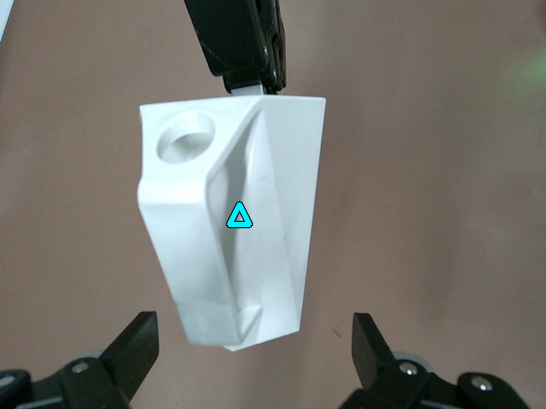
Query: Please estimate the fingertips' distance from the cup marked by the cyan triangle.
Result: The distance from the fingertips to the cup marked by the cyan triangle is 8.6 cm.
